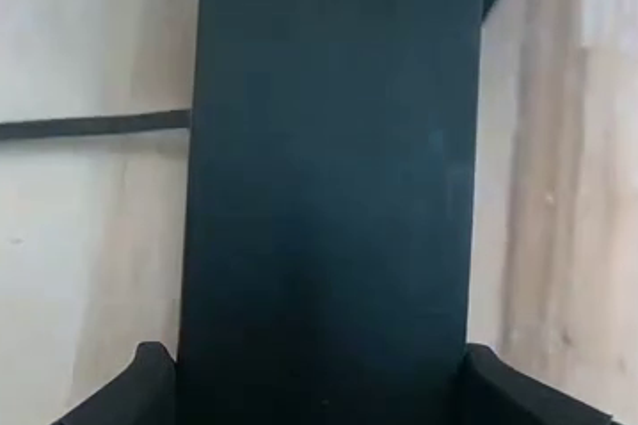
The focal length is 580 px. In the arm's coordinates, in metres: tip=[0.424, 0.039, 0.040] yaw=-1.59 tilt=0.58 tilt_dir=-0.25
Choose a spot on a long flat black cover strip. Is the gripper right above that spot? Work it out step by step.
Long flat black cover strip: at (324, 224)
Going straight down, the gripper lands at: (327, 377)
Offset right in the picture ≈ -0.005 m
Offset up in the picture ≈ 0.023 m
Picture right, in the arm's axes = (cos(yaw), sin(yaw)) = (cos(-1.59), sin(-1.59)) = (-0.019, -1.000)
Picture up, in the arm's axes = (-sin(yaw), cos(yaw)) = (1.000, -0.019)
Move = offset right * picture right + offset up * picture up = -0.005 * (-0.019, -1.000) + 0.023 * (1.000, -0.019) = (0.023, 0.005) m
New position = tip + move = (0.424, 0.039) + (0.023, 0.005) = (0.447, 0.044) m
Length of the move = sqrt(0.023^2 + 0.005^2) = 0.024 m
Lined up (within 0.02 m)? 0.024 >= 0.02, so no
